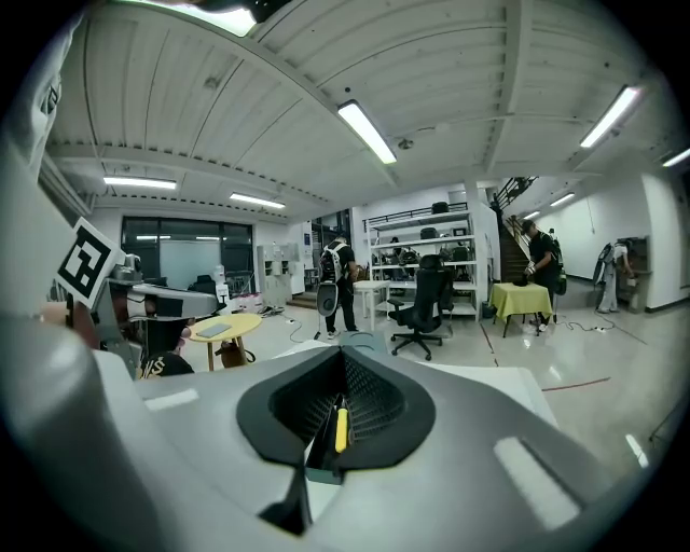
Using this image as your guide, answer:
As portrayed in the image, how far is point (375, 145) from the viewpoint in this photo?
5.571 feet

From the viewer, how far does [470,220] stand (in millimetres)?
2566

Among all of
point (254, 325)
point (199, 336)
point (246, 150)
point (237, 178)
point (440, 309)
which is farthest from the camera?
point (237, 178)

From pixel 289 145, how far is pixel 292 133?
0.825ft

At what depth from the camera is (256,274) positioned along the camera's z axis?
464.2cm

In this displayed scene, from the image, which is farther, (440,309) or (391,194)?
(391,194)

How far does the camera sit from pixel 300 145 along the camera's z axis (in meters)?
2.03

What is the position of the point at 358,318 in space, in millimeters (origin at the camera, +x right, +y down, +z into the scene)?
(311, 992, 3215)

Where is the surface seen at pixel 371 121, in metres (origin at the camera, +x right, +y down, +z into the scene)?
(0.290, -1.522, 1.310)

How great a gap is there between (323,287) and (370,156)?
2090 mm

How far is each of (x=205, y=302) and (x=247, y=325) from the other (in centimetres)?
114.8

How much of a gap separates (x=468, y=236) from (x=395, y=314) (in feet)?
6.27

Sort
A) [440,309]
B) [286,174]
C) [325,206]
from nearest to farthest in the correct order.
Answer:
[440,309], [286,174], [325,206]

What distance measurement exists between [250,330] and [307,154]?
2.63 m

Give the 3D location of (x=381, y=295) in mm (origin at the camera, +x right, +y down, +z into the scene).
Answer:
(920, 634, 3853)

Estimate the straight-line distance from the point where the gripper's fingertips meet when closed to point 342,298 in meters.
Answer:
2.24

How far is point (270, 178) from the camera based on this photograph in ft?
9.32

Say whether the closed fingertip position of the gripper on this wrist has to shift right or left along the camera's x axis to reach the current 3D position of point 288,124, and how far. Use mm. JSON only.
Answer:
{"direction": "left", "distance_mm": 683}

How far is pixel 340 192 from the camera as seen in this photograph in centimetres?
388.1

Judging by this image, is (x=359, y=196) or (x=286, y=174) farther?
(x=359, y=196)

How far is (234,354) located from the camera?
1.09 m

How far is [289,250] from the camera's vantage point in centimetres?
520.0

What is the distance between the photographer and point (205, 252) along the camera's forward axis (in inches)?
142.34

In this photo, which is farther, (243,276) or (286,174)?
(243,276)

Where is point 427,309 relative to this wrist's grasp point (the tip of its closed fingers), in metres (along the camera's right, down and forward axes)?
(0.915, 0.380, 1.505)

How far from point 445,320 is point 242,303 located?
4579mm

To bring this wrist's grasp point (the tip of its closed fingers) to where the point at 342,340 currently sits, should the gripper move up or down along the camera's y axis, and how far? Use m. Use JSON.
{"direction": "down", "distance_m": 0.186}
